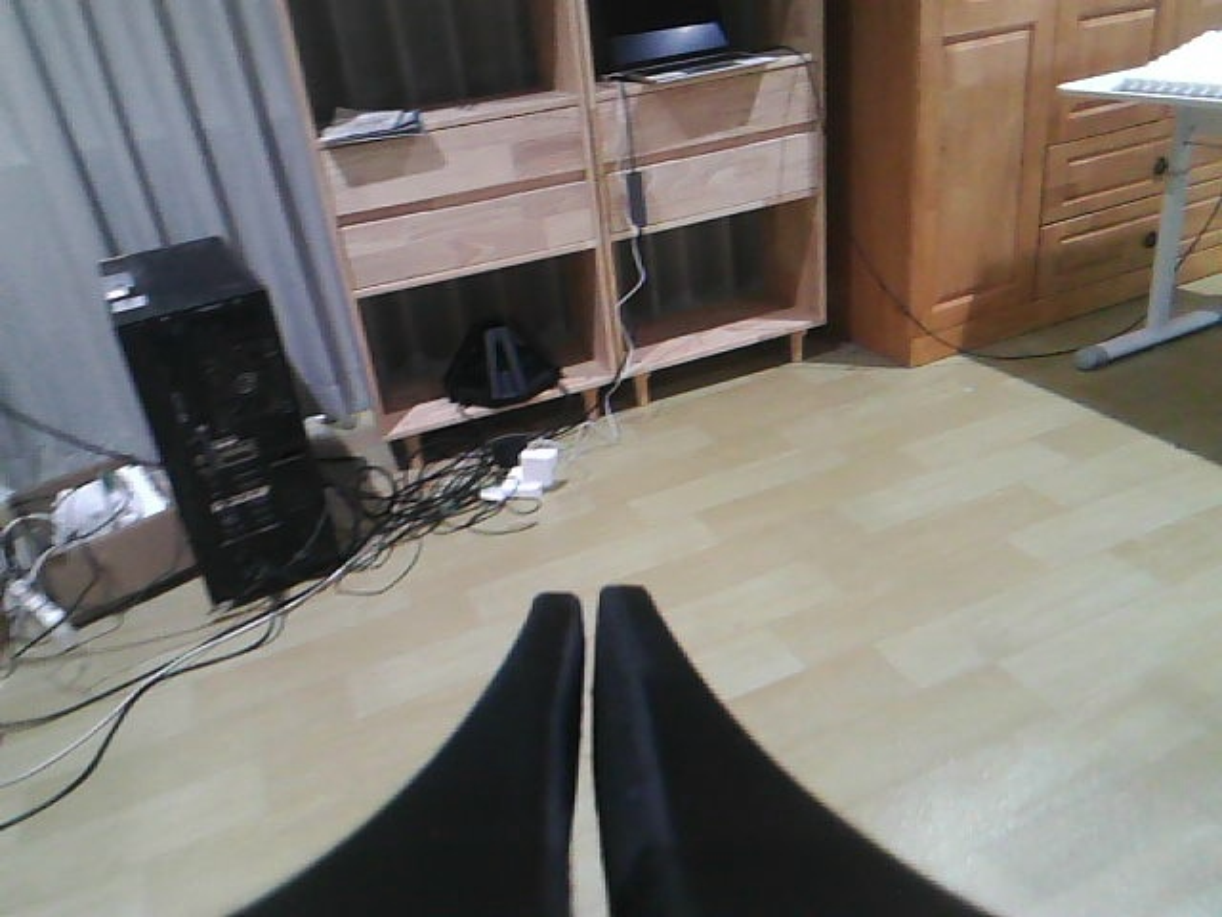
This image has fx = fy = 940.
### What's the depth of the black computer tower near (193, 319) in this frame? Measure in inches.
About 62.6 inches

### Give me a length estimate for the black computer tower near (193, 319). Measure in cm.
About 73.5 centimetres

